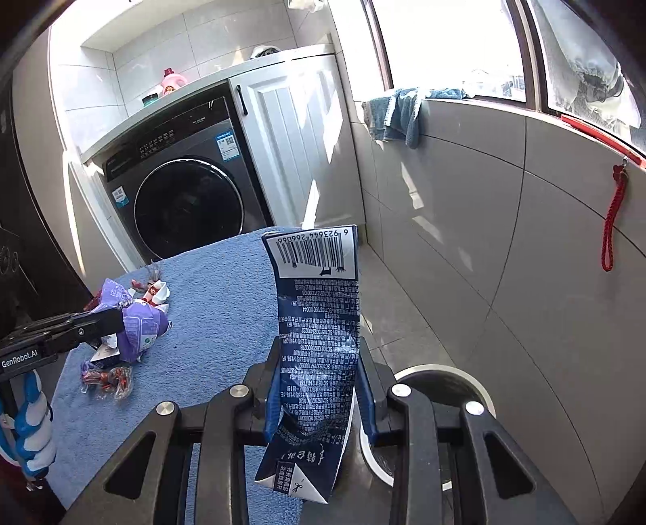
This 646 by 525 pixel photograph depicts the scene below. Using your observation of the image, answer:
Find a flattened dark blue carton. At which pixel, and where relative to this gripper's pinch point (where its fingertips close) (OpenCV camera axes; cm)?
(319, 343), offset (-0.1, -1.1, -3.1)

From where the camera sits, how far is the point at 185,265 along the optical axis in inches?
19.22

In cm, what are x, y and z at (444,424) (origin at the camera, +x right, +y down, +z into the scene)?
(3.9, 4.5, 6.1)

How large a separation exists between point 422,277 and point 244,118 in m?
0.84

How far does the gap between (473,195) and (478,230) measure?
0.235ft

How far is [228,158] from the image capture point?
2.602 feet

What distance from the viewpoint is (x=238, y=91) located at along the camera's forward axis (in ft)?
2.16

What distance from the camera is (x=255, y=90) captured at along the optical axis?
0.68m

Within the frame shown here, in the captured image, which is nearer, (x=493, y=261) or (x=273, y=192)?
(x=493, y=261)

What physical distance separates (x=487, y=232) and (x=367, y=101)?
54.5 centimetres

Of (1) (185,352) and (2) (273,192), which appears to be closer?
(1) (185,352)

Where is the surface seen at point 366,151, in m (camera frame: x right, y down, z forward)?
(0.176, -0.479, 0.815)

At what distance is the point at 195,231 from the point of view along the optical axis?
2.992 feet

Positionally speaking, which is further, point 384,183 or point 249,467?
point 384,183

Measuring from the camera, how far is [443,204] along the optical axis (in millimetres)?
503

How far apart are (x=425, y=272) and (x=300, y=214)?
58.4cm

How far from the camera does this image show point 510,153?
254 millimetres

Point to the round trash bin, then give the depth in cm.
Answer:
(452, 380), 40.4 cm

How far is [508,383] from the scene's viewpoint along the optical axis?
402 millimetres
